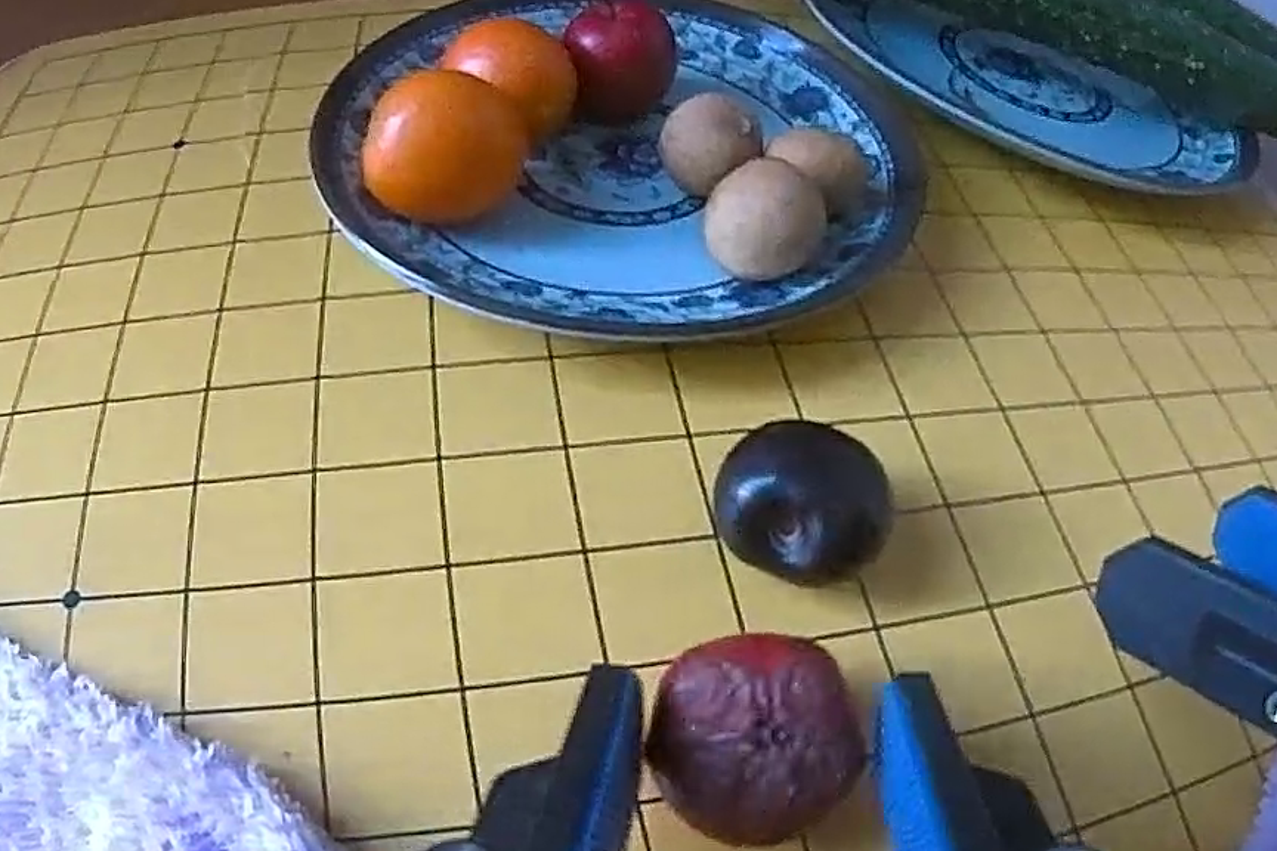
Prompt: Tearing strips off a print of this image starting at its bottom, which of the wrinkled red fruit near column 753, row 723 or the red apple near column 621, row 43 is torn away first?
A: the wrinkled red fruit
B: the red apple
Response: A

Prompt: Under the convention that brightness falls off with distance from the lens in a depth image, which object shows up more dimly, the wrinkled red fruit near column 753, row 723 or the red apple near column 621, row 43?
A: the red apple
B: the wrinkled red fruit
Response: A

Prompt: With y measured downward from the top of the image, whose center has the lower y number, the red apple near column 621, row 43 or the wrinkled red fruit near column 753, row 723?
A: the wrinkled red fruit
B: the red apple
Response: B

